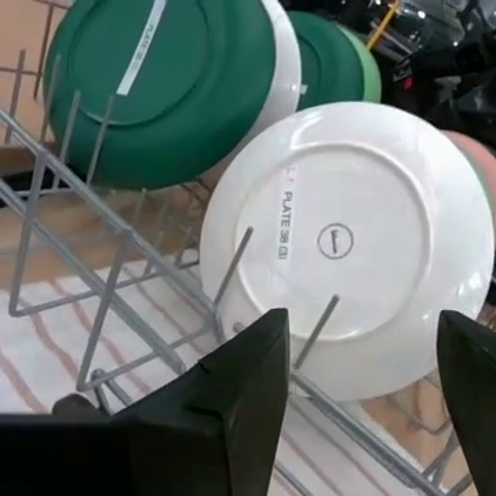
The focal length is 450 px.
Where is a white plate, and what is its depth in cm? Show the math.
Pixel: (347, 248)
Opposite edges: (228, 169), (474, 316)
Span in pixels = sqrt((474 - 228)^2 + (316 - 169)^2) = 287 px
Actual span ≈ 20.7 cm
Distance = focal length * actual span / span in pixels = 450 * 20.7 / 287 = 32.5 cm
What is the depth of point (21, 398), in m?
0.261
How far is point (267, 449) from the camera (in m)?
0.083
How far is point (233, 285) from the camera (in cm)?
31.9
